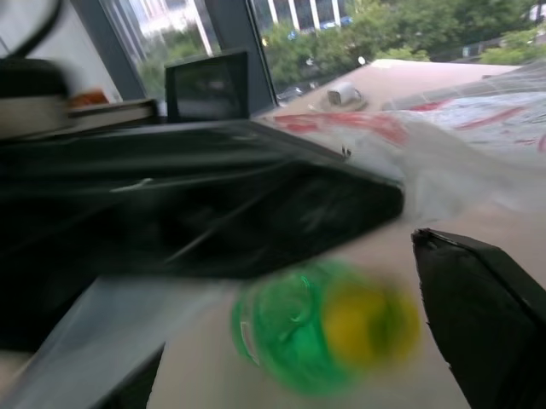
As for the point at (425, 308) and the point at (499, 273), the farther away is the point at (425, 308).
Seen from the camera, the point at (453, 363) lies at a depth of 0.077 m.
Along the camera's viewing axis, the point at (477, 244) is 0.075 m out.
